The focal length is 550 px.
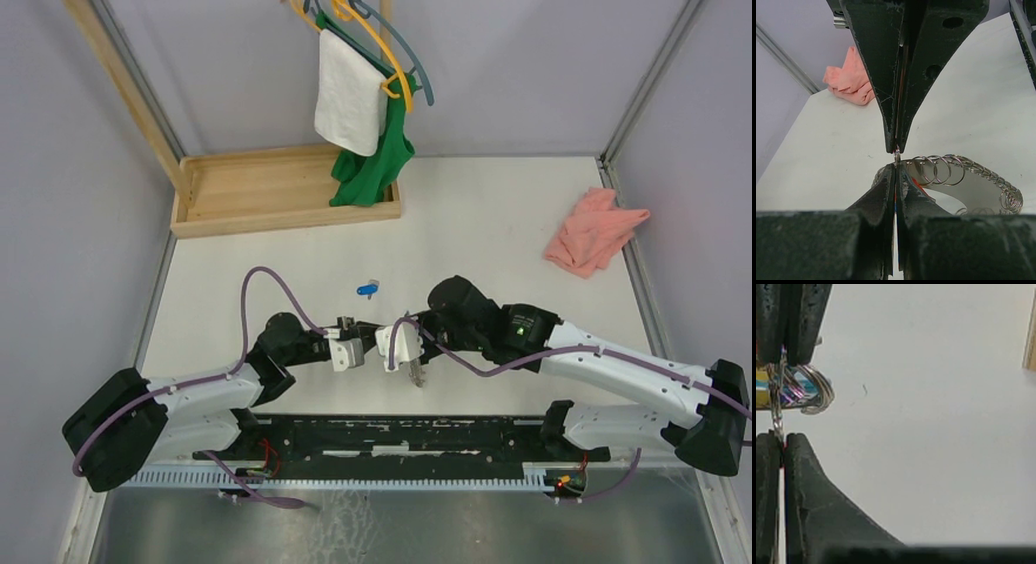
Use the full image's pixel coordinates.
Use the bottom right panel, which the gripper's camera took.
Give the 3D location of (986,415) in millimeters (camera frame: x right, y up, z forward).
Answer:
(76, 8, 503)

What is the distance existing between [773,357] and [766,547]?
52 mm

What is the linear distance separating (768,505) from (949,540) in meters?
0.438

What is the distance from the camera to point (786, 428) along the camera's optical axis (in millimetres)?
356

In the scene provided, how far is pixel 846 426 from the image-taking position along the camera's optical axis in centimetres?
39.3

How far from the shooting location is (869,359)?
1.279 feet

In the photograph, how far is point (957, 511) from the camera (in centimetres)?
51.4

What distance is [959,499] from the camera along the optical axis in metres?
0.510

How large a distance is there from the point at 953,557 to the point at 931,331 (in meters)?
0.398

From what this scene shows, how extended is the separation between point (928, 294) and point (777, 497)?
334 mm

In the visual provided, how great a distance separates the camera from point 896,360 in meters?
0.408

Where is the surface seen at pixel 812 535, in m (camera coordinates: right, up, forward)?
(-0.012, -0.016, 0.082)

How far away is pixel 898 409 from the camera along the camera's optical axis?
1.394 feet

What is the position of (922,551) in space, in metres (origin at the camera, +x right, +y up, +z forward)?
(0.002, -0.008, 0.036)

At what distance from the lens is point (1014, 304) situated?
0.487 metres

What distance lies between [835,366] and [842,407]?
31 mm

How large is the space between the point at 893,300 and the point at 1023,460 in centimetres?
24.6

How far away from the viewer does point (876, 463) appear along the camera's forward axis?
424 millimetres
